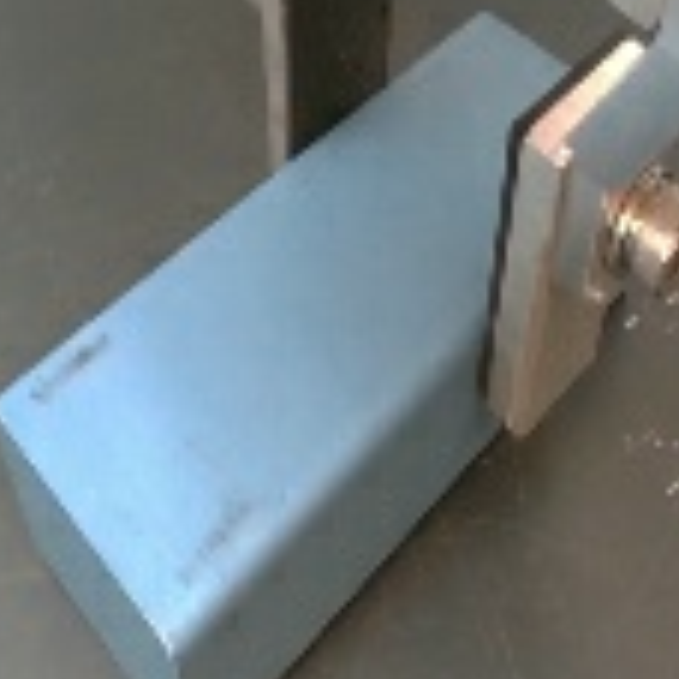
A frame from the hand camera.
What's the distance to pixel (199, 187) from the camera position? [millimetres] Pixel (199, 187) sits about 188 millimetres away.
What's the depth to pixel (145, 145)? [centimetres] About 20 centimetres.
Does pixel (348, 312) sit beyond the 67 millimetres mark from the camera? Yes
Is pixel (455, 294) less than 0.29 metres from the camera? Yes
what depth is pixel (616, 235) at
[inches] That's 4 inches.
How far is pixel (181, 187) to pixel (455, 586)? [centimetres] Approximately 9 centimetres.
